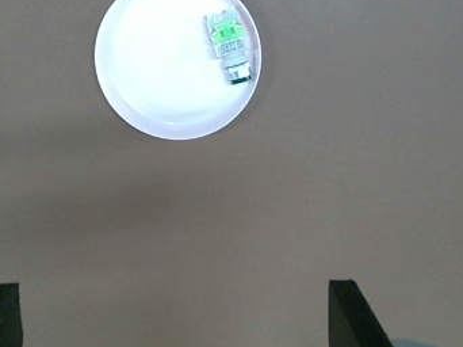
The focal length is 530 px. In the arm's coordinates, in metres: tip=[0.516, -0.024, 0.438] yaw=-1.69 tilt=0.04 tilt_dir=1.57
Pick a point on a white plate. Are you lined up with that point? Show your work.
White plate: pixel (161, 77)
Where the gripper would land: (210, 107)
Error right in the picture ~ -0.055 m
Error up in the picture ~ 0.034 m
Picture right, in the arm's axes = (cos(yaw), sin(yaw)) = (cos(-1.69), sin(-1.69)) = (-0.119, -0.993)
Picture up, in the arm's axes = (-sin(yaw), cos(yaw)) = (0.993, -0.119)
Move = error right * picture right + error up * picture up = -0.055 * (-0.119, -0.993) + 0.034 * (0.993, -0.119) = (0.040, 0.051) m
New position = tip + move = (0.516, -0.024) + (0.040, 0.051) = (0.556, 0.027) m
Distance to move = sqrt(0.040**2 + 0.051**2) = 0.065 m
Lined up (within 0.02 m)? 0.065 >= 0.02, so no
